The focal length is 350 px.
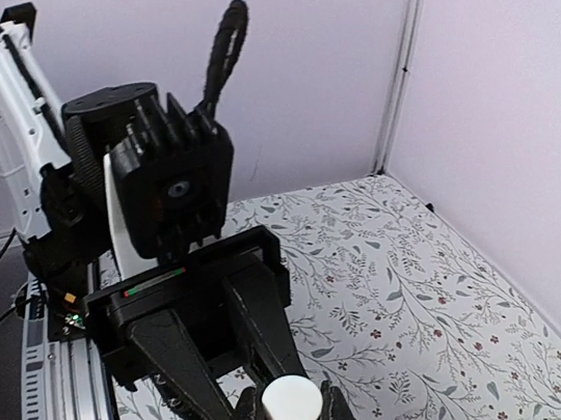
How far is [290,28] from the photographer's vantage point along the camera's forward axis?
64.1cm

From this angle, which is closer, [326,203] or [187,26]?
[187,26]

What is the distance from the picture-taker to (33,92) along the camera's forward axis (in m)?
0.252

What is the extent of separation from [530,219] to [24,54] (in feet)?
2.604

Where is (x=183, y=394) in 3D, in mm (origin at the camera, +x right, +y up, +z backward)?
(-36, -67, -114)

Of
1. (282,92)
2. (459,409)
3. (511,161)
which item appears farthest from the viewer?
(282,92)

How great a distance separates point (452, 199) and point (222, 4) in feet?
2.057

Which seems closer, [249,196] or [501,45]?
[501,45]

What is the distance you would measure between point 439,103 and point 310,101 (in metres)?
0.294

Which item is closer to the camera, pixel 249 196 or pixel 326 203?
pixel 326 203

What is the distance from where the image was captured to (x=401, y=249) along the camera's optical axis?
659mm

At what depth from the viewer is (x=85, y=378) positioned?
39.1 cm

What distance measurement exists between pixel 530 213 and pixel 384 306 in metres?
0.338

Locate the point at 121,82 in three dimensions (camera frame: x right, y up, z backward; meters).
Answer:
(-0.287, 0.231, -0.568)

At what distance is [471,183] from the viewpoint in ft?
2.221

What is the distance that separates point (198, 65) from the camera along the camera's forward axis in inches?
24.18

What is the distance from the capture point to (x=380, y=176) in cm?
88.2

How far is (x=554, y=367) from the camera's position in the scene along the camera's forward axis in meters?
0.429

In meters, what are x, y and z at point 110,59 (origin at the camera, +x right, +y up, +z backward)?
(-0.299, 0.266, -0.537)

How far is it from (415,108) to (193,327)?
2.608ft

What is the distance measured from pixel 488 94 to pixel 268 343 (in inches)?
26.78

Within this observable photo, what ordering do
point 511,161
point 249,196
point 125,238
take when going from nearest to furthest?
1. point 125,238
2. point 511,161
3. point 249,196

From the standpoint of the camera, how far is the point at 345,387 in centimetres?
42.3
